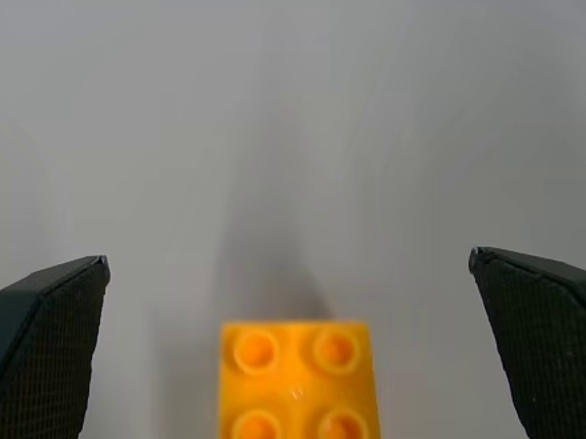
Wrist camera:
Point to the yellow-orange cube.

(x=299, y=403)

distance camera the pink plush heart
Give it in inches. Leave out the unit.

no pink plush heart in this image

